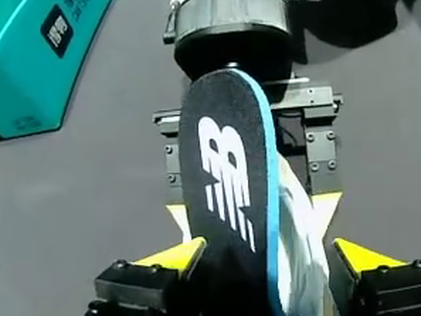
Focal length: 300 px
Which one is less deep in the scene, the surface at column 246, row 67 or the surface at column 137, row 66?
the surface at column 246, row 67

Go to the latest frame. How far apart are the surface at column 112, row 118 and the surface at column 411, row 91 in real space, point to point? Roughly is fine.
33 centimeters

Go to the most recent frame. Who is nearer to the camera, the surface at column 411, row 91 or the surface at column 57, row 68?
the surface at column 411, row 91

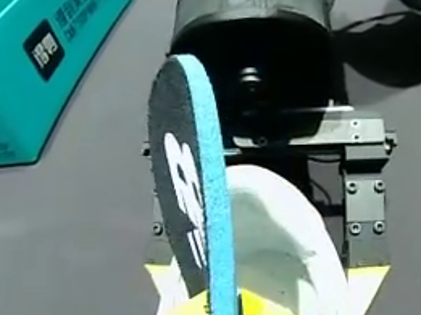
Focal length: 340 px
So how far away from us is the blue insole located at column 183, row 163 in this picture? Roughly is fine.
12 centimeters

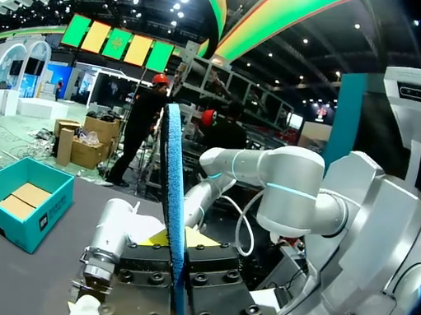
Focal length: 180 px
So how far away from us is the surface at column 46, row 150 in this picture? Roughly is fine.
217 centimeters

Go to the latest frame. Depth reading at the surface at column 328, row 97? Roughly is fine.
606 centimeters

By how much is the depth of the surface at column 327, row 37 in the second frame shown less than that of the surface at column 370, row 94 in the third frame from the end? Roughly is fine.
15 centimeters

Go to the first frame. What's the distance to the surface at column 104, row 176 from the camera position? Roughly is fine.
30 centimeters

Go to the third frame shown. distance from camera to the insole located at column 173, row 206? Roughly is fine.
8 centimeters

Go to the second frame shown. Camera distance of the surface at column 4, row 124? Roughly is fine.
29 centimeters

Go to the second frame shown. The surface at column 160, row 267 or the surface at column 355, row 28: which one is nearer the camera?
the surface at column 160, row 267

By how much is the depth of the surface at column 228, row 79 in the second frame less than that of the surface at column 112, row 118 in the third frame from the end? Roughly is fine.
20 centimeters

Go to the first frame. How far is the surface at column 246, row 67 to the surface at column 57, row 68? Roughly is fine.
29 centimeters

